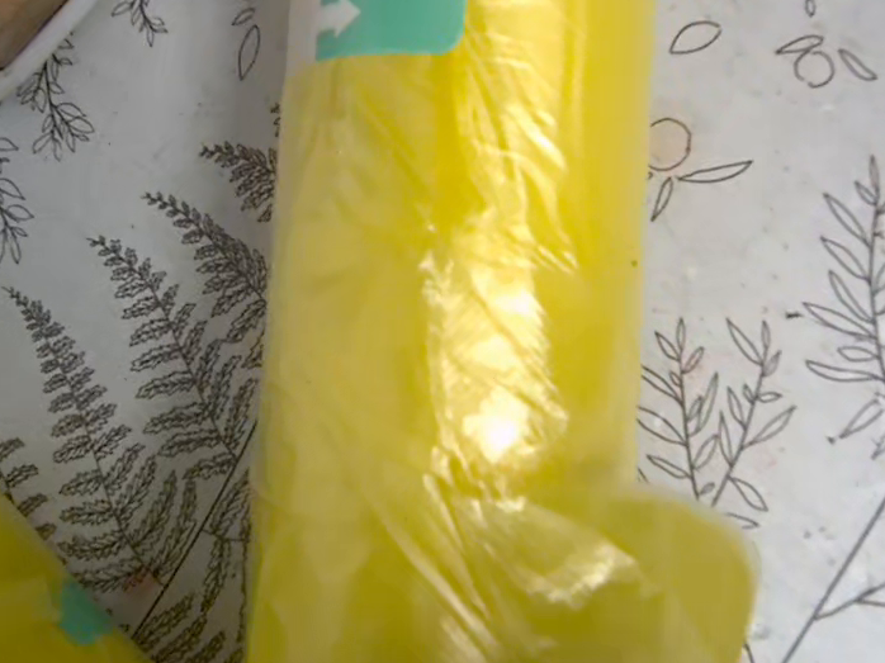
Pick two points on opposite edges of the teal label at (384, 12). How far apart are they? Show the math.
Real size ≈ 2.0 cm
Edge pixels: (318, 16), (465, 9)
Size in pixels = √((465 − 318)² + (16 − 9)²) = 147 px
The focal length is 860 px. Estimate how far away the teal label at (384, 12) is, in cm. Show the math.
Depth = focal length × real size / size in pixels = 860 × 2.0 / 147 = 11.7 cm
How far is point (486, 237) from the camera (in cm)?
10.6
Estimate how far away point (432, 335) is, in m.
0.10
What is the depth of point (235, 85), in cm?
15.4
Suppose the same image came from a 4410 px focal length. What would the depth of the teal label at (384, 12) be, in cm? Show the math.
Depth = focal length × real size / size in pixels = 4410 × 2.0 / 147 = 60.0 cm
